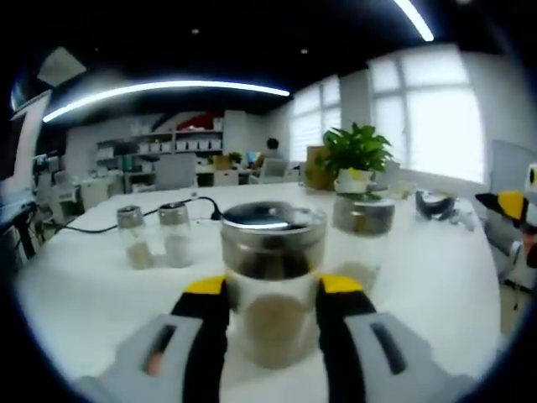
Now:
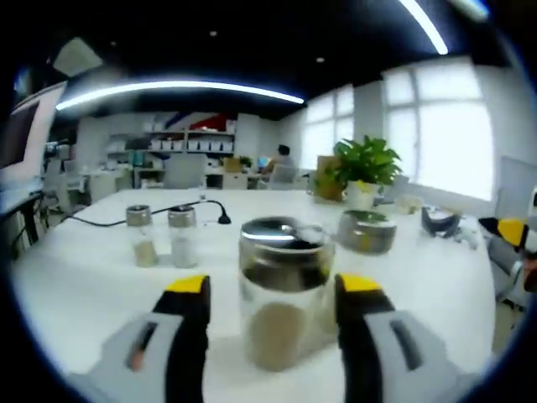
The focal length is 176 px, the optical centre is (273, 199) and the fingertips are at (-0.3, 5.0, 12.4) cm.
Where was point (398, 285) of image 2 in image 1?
[397, 269]
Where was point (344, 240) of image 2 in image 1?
[339, 222]
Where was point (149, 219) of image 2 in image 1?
[141, 220]
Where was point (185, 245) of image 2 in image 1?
[178, 244]
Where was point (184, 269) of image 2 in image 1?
[180, 268]
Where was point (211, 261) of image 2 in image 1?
[206, 258]
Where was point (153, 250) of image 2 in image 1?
[148, 252]
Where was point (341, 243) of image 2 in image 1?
[337, 226]
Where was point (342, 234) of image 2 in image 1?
[337, 216]
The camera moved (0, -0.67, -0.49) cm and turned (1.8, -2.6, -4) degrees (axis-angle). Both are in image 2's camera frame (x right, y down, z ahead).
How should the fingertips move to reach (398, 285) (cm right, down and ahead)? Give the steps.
In image 1: (397, 269)
Lens distortion: too large to triangulate
Estimated depth ≈ 20.5 cm
Right of the camera ≈ 20.3 cm
Down from the camera ≈ 13.8 cm
From the fingertips = (right, down, depth) − fingertips = (20.3, 13.8, 20.5) − (-0.3, 5.0, 12.4) = (20.6, 8.8, 8.1) cm
Would the fingertips close on that exact spot? no
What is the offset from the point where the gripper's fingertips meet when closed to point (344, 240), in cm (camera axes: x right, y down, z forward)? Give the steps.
In image 1: (339, 222)
Lens distortion: small
With the camera's turn undone = (339, 222) rotated by (-1.8, 2.6, 4) degrees = (347, 233)
Parallax in y = 233 − 240 = -7 px, too small to triangulate
Estimated depth ≈ 13.0 cm
Right of the camera ≈ 5.7 cm
Down from the camera ≈ 3.3 cm
From the fingertips = (right, down, depth) − fingertips = (5.7, 3.3, 13.0) − (-0.3, 5.0, 12.4) = (6.0, -1.7, 0.6) cm
Would the fingertips close on that exact spot? no
